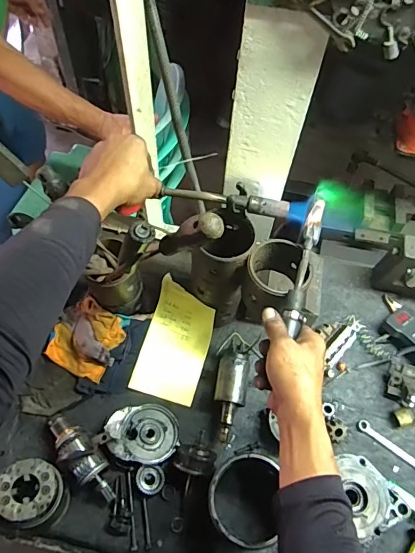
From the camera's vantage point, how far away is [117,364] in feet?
2.363

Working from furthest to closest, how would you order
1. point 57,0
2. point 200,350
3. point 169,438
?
point 57,0, point 200,350, point 169,438

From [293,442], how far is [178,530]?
0.317 metres

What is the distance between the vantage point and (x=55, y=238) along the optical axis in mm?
409

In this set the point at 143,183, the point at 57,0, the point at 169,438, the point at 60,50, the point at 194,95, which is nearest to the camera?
the point at 143,183

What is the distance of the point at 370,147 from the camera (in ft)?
7.957

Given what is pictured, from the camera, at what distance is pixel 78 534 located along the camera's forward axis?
2.020 feet

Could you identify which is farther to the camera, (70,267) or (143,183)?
(143,183)

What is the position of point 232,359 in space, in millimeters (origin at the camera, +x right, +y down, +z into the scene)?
(41, 136, 697)

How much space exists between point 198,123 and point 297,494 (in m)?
2.167

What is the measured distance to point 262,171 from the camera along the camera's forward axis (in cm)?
88.0

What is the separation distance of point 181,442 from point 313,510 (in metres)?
0.335

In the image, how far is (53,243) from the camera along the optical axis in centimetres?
40.5

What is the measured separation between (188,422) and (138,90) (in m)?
0.509

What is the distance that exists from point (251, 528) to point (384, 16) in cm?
74.0

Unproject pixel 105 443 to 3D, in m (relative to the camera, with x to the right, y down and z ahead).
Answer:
(-0.151, 0.248, 0.631)

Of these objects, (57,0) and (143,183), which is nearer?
(143,183)

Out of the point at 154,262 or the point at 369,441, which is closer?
the point at 369,441

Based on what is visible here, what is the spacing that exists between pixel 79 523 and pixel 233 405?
283 millimetres

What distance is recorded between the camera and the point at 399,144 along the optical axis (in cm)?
87.2

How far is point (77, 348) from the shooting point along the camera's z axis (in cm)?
71.5

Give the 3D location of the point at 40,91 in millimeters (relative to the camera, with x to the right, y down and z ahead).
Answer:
(-341, -379, 872)

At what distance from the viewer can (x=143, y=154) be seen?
52.4cm
